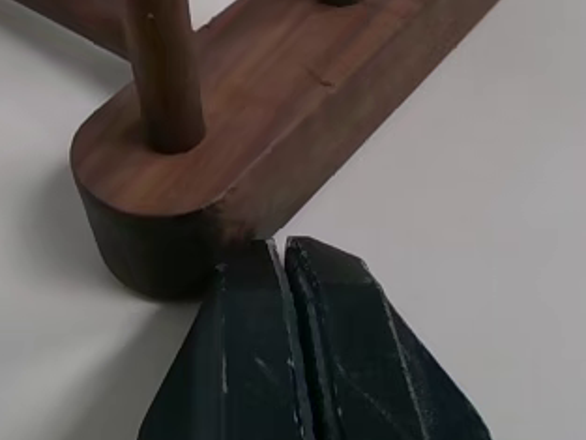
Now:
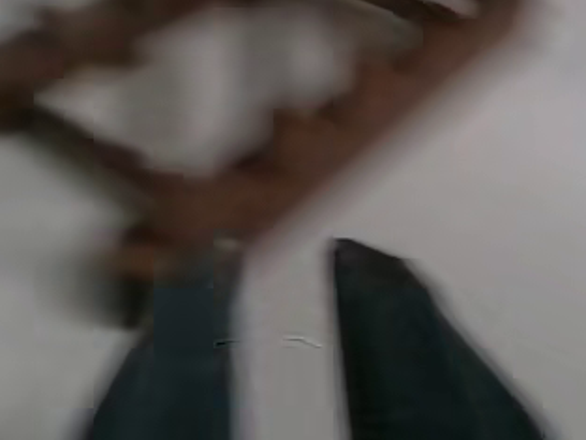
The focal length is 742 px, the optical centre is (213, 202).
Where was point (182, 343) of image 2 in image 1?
on the gripper
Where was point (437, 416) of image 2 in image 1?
on the gripper
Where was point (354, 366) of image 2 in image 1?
on the gripper
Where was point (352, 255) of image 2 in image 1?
on the gripper
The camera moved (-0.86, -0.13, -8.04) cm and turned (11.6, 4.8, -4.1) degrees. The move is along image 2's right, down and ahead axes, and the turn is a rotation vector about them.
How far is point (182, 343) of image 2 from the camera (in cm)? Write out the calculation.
In image 1: it moves with the camera, so can't triangulate
Estimated depth: about 7.4 cm
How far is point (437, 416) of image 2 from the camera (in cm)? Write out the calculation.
In image 1: it moves with the camera, so can't triangulate
Estimated depth: about 6.6 cm
